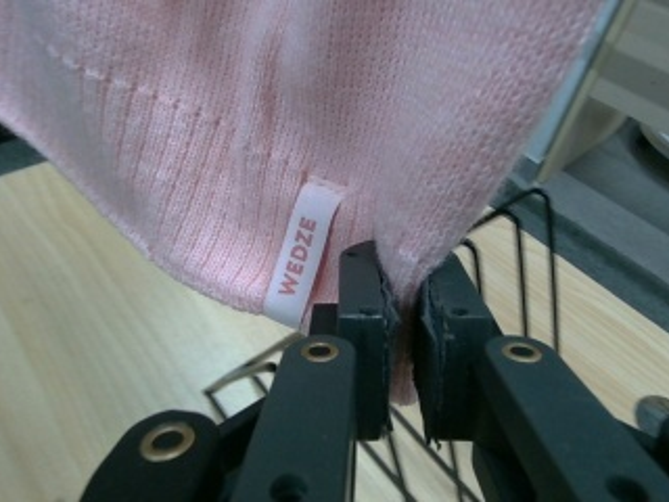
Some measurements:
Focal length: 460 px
Input: I'm about to grab the white tag reading WEDZE. How wide is it? A rough figure will do.
Output: 1 cm
Input: What's the depth of the pink beanie in this frame? A rough figure will do.
Output: 12 cm
Input: Any idea how far the pink beanie near (199,105) is from the white tag reading WEDZE near (304,245)? A rough figure will do.
Output: 5 cm
